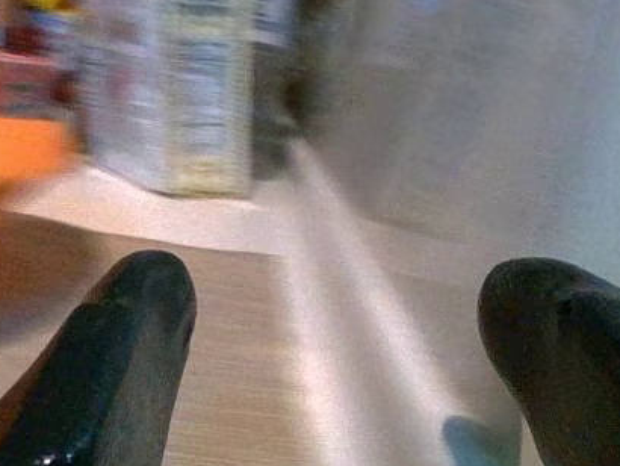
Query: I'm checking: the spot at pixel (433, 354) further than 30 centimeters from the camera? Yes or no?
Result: No.
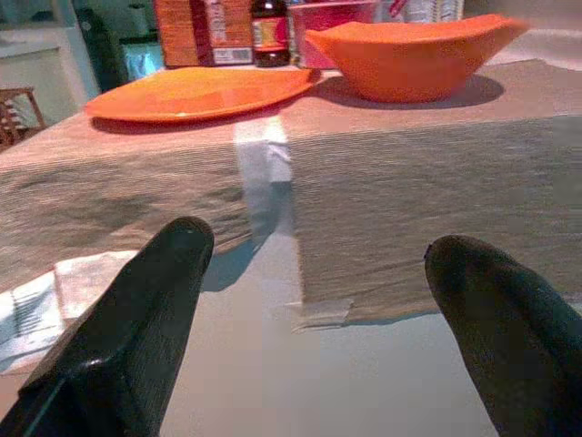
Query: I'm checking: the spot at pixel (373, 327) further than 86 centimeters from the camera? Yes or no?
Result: No.
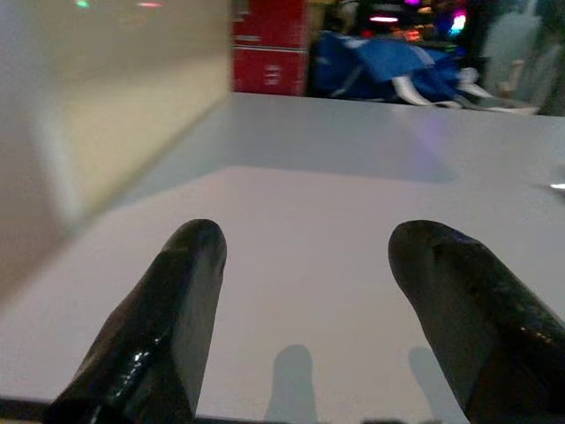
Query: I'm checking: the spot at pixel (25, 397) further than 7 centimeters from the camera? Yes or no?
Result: Yes.
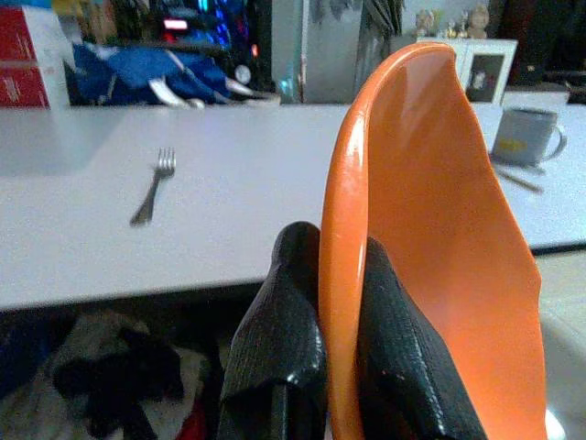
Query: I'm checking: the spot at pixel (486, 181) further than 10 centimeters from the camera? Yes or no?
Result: Yes.
